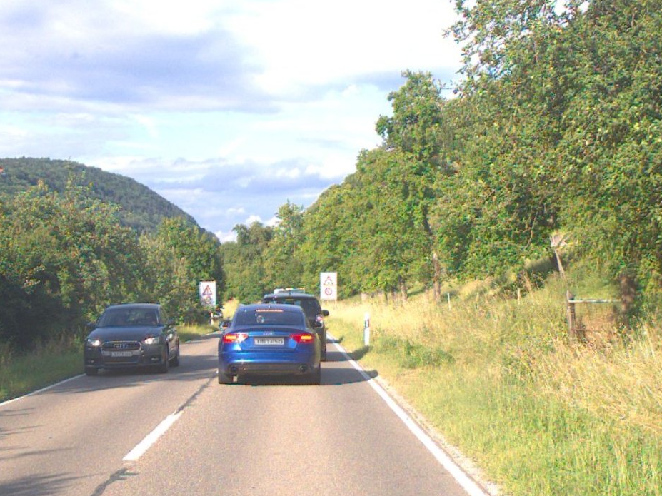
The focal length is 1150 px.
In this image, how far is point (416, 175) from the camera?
4828cm

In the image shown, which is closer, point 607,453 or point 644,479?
point 644,479

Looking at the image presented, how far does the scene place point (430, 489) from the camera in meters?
9.20

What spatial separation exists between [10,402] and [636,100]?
1034cm

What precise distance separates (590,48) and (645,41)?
0.62 meters

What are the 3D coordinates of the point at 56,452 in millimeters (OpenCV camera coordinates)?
(-2741, 1950, 11447)

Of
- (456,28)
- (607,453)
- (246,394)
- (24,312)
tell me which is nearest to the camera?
(607,453)

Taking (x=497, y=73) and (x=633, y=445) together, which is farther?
(x=497, y=73)

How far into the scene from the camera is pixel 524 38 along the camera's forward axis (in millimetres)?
14553

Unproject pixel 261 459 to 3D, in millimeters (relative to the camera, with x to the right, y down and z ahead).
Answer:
(-658, 1909, 10865)

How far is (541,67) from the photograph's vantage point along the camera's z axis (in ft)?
44.8

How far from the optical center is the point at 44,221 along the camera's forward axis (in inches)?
1845

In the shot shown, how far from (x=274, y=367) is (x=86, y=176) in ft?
98.2

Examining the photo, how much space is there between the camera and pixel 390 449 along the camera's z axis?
458 inches

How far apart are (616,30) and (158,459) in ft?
23.1

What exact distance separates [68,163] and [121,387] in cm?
2580

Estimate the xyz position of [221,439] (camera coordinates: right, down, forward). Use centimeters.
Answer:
(-119, 199, 1249)

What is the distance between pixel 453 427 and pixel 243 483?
4.18 m

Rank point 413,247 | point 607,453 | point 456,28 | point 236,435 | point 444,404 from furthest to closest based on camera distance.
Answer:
point 413,247 → point 456,28 → point 444,404 → point 236,435 → point 607,453

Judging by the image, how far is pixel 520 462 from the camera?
32.2 feet

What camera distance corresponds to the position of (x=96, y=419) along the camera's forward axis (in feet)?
48.4

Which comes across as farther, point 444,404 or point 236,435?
point 444,404

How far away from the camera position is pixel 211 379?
2147cm
